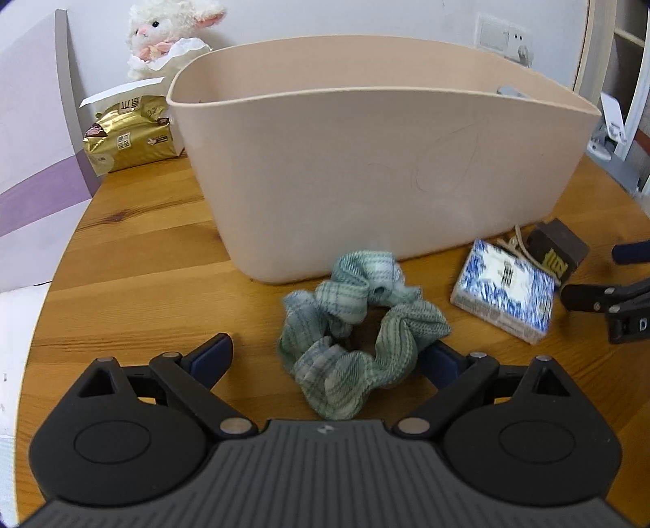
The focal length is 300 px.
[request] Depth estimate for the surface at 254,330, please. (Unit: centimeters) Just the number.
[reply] 16.8
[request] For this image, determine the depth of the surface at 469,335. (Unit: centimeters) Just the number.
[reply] 16.0
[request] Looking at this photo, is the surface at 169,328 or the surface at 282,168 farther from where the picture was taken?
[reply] surface at 169,328
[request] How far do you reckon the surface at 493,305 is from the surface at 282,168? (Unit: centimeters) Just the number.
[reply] 13.1
